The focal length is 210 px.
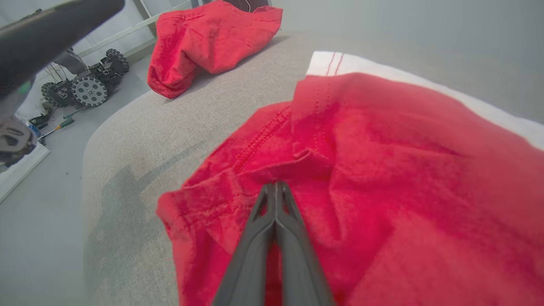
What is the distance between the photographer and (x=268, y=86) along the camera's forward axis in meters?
0.266

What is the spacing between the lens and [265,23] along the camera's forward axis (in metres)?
0.370

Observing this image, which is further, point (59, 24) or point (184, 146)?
point (184, 146)

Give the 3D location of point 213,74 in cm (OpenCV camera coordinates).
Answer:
(-9.3, -15.4, 33.5)

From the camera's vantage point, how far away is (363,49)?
0.920ft

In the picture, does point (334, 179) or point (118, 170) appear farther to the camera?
point (118, 170)

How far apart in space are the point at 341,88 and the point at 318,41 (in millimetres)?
300

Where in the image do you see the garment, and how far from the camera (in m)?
(382, 170), 0.086 m

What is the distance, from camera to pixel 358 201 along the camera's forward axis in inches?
3.42

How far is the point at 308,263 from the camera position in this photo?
62 millimetres

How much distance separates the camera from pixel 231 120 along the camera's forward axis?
0.237m

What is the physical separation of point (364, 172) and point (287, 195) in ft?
0.109

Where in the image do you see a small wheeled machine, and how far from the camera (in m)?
(89, 87), 1.550 m

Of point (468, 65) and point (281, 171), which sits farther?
point (468, 65)

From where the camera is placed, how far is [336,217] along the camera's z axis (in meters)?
0.088

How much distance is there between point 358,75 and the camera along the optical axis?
0.328ft

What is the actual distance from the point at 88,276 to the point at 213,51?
32.4 centimetres

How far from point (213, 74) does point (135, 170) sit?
0.203 meters

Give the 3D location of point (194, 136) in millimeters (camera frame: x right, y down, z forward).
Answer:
(-88, -39, 240)
